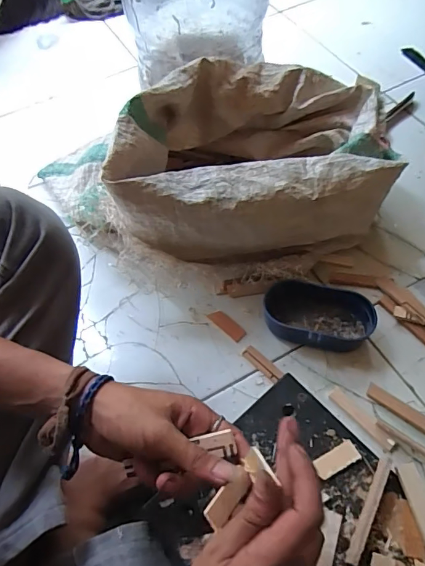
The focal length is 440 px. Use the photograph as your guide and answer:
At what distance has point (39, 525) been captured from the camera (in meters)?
0.383

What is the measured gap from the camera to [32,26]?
111.2cm

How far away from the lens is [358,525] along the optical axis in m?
0.392

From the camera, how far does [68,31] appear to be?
1.117 meters

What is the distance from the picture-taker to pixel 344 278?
2.264 ft

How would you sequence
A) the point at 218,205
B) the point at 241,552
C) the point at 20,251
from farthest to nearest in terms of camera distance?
the point at 218,205
the point at 20,251
the point at 241,552

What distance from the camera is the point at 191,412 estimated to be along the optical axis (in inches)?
14.37

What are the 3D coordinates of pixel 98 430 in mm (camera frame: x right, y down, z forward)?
(-91, 118, 350)

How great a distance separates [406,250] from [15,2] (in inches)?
47.76

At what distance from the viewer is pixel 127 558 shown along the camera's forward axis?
40.2cm

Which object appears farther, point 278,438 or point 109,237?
point 109,237

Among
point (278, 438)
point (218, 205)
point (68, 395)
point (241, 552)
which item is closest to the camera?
point (241, 552)

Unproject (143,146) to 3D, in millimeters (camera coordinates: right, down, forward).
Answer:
(-90, -178, 568)

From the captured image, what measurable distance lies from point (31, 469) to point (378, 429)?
40.8 centimetres

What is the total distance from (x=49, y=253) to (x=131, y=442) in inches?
8.06

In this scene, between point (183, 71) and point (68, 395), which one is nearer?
point (68, 395)

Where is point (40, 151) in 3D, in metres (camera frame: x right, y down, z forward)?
(-0.424, -0.326, 1.075)

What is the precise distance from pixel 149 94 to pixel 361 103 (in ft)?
1.143

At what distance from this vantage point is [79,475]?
18.67 inches

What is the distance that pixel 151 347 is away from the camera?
65.1cm

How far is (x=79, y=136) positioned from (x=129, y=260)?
0.599m

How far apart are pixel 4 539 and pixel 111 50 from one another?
1.065m

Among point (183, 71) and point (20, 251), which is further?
point (183, 71)
